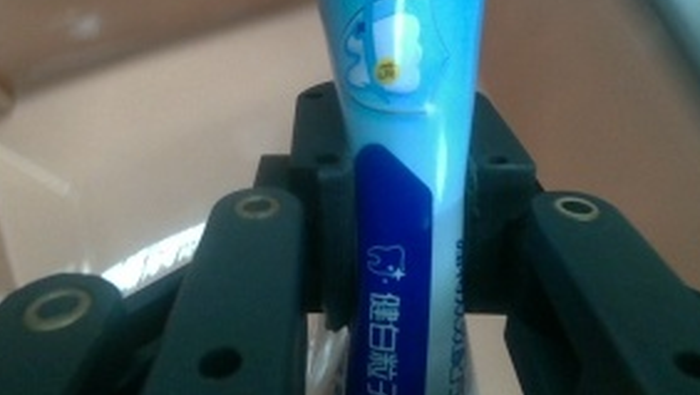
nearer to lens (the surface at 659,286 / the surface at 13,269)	The surface at 659,286.
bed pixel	No bed in this image.
